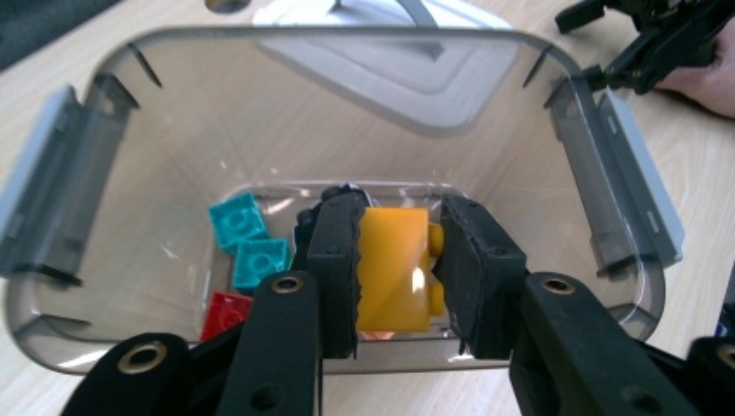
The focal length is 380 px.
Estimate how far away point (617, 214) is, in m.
0.155
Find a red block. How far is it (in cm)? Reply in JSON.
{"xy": [227, 311], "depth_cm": 22.7}
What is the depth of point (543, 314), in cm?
6.5
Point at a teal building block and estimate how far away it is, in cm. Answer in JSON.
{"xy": [238, 224], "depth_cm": 26.0}
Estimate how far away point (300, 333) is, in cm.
6.2
